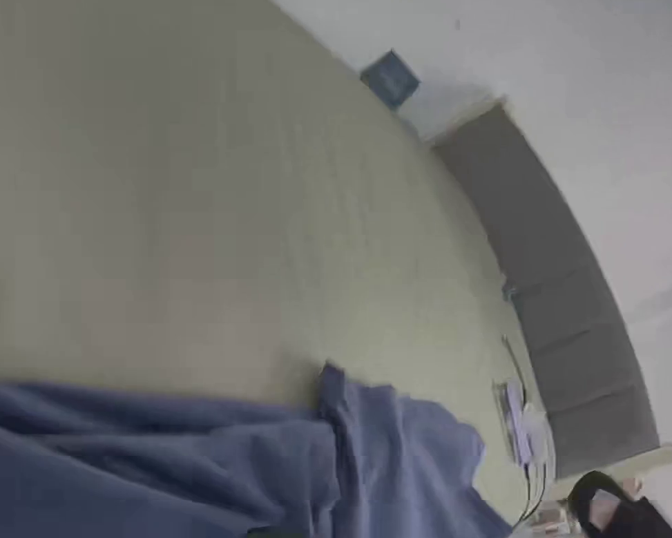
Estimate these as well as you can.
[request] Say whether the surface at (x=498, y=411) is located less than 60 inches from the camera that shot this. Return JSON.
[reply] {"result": true}
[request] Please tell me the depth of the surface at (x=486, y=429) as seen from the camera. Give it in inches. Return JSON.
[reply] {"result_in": 22.3}
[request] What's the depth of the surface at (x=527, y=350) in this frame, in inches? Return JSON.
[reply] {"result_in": 39.0}
